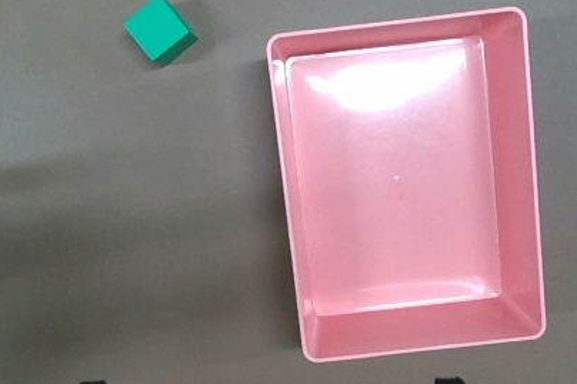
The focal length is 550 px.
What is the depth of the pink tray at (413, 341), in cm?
54.0
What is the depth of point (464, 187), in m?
0.624
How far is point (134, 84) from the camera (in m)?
0.617
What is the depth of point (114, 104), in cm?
62.0
